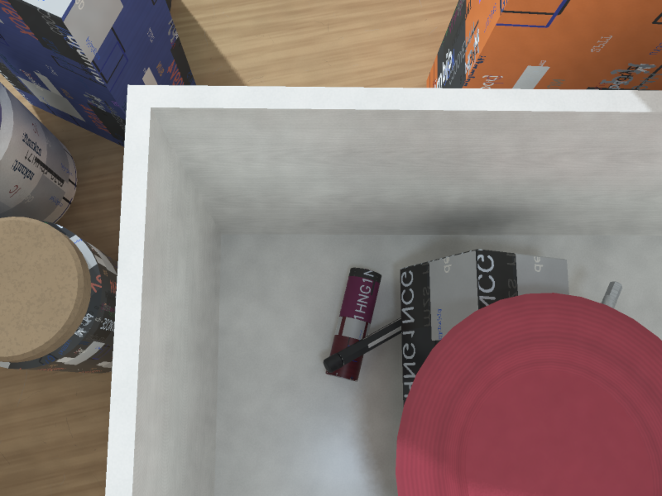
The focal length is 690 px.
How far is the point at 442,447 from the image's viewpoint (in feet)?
1.051

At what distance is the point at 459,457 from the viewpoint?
325 mm

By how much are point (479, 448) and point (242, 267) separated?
0.660ft

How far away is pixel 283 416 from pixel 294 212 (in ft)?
0.440

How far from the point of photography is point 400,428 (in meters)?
0.314

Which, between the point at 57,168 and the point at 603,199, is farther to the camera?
the point at 57,168

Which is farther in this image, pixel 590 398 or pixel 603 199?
pixel 603 199

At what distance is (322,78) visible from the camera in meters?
0.492

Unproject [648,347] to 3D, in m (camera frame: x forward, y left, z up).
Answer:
(0.355, -0.163, -0.051)

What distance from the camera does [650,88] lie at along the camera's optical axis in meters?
0.364

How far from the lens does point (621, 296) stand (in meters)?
0.466

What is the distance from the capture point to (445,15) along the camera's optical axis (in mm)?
505

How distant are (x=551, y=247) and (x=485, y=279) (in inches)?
4.81

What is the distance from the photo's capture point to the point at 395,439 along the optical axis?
443mm

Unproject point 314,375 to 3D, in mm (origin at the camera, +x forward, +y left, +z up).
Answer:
(449, 11, -83)

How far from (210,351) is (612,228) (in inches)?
10.61

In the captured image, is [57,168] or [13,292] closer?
[13,292]

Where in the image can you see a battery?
(355, 317)
